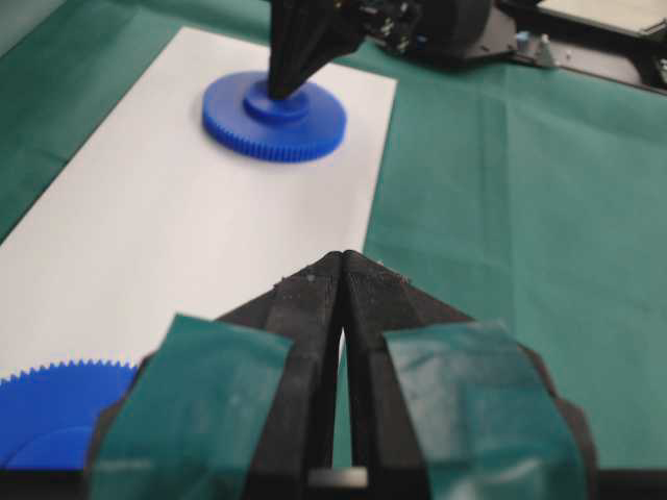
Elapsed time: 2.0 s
Is the small gear located at (274, 116) less than 100 cm from the camera? True or false?
Answer: true
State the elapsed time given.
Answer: 2.0 s
For the log: distance between the surface at (101, 39) and the surface at (116, 368)?
Answer: about 38.7 cm
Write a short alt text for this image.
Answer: Robot grippers over blue gears on a white board and green cloth.
How far do you reckon the board located at (198, 218) is from the small gear located at (274, 116)?
Answer: about 11.9 cm
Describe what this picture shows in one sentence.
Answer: Seen from above a black gripper with teal-taped fingers, a white board on a green cloth holds blue toothed gears, while another black gripper reaches the gear near the top.
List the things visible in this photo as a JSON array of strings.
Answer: ["blue toothed gear near the top", "blue toothed gear at the lower left", "white board", "green cloth", "black gripper fingers with teal tape", "black robotic gripper at the top"]
I'm trying to figure out if the surface at (101, 39) or the board located at (198, 218) is closer to the camera. Which?
Answer: the board located at (198, 218)
